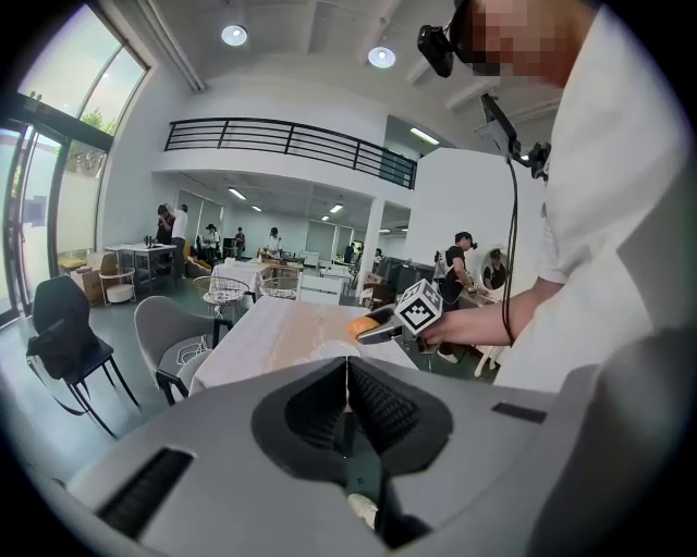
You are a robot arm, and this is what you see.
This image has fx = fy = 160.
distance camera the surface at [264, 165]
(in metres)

2.67 m

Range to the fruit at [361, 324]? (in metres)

0.38 m

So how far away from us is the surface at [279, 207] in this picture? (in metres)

5.38 m

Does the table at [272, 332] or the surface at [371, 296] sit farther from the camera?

the surface at [371, 296]

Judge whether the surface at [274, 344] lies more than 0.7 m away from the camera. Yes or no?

no

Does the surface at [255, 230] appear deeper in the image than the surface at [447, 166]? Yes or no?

yes

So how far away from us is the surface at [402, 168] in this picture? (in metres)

3.55 m

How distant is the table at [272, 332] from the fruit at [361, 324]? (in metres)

0.42 m

